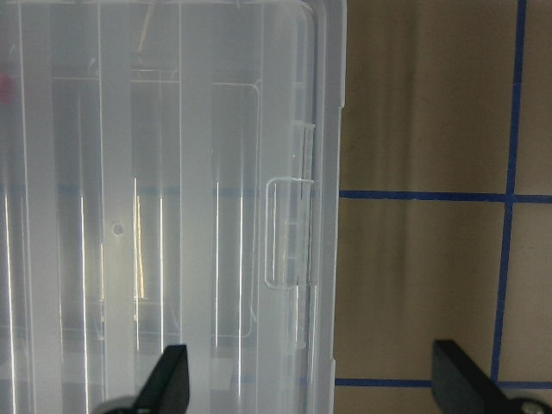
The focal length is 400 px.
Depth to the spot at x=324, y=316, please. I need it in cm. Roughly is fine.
32 cm
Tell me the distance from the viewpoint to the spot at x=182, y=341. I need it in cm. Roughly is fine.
38 cm
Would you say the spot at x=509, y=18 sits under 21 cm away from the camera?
No
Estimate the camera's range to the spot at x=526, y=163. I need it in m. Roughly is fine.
0.47 m
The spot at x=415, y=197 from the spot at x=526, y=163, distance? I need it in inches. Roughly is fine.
5 in
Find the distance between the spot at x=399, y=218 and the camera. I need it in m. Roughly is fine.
0.48 m
